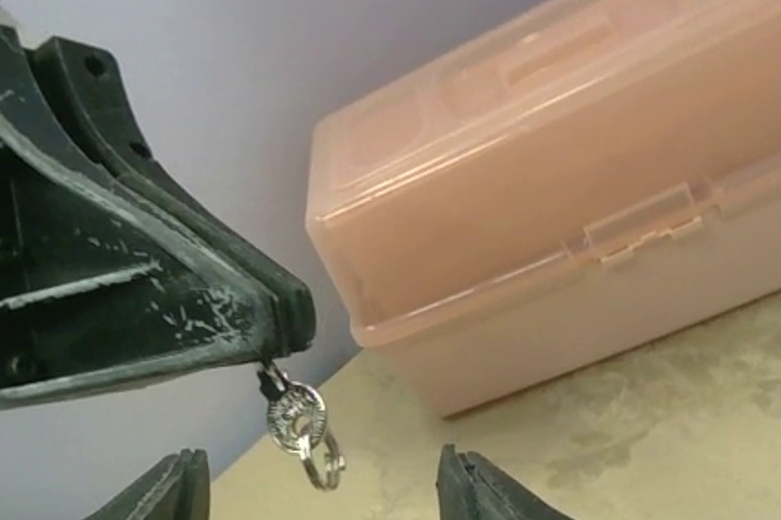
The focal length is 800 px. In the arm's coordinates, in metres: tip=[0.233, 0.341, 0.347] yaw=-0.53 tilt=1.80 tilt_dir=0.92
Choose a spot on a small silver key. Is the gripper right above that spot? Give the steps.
Small silver key: pixel (292, 413)
Going straight down, the gripper lands: below the image
Offset right in the image ≈ -0.009 m
Offset up in the image ≈ 0.018 m
Image right, in the arm's axes = (cos(yaw), sin(yaw)) = (cos(-0.53), sin(-0.53)) = (0.863, -0.506)
Image up, in the arm's axes = (-sin(yaw), cos(yaw)) = (0.506, 0.863)
Move = offset right × image right + offset up × image up = -0.009 × (0.863, -0.506) + 0.018 × (0.506, 0.863) = (0.001, 0.020) m
Goal = tip + move = (0.233, 0.341) + (0.001, 0.020) = (0.234, 0.361) m
Length of the move = √(0.001² + 0.020²) = 0.02002 m
Lined up (within 0.02 m)? 0.02002 ≥ 0.02, so no
